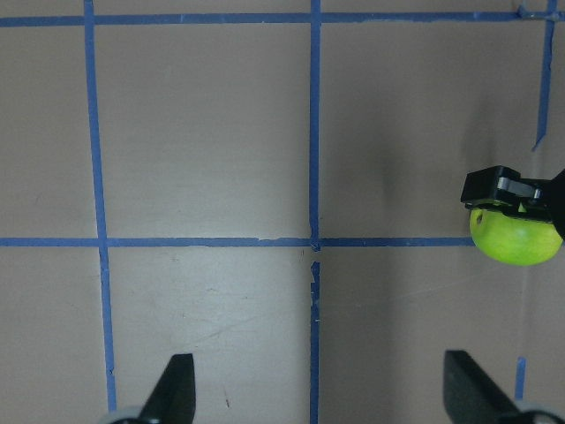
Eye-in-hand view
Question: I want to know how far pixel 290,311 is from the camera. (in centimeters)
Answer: 46.8 centimeters or so.

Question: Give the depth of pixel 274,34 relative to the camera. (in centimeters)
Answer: Estimated at 42.8 centimeters.

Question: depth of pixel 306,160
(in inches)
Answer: It's about 17.5 inches away.

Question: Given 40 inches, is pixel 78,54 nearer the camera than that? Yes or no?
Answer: yes

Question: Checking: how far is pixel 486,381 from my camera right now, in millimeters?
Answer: About 121 millimeters from the camera.

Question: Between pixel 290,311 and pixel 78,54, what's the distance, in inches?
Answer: approx 14.3 inches

